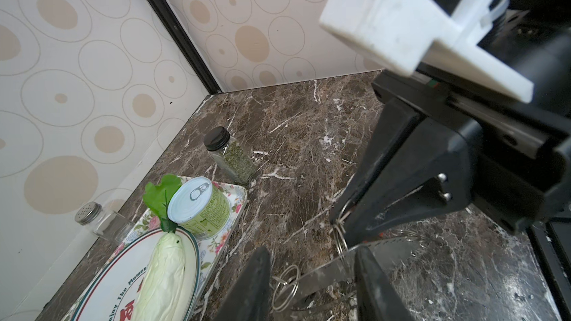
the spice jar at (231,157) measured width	2 inches
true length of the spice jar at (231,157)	4 inches
